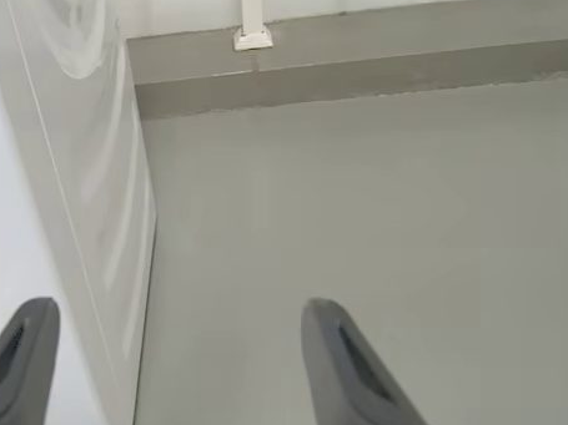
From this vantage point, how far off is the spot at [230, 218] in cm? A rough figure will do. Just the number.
91
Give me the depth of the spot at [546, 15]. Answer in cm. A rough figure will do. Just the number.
131
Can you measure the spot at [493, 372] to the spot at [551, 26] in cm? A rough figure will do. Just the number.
82
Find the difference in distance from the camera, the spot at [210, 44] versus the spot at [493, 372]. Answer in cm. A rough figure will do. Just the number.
64
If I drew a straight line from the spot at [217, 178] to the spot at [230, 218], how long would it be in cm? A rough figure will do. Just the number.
12
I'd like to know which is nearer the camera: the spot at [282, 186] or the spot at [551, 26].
spot at [282, 186]
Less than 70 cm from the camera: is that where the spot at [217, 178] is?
Nope
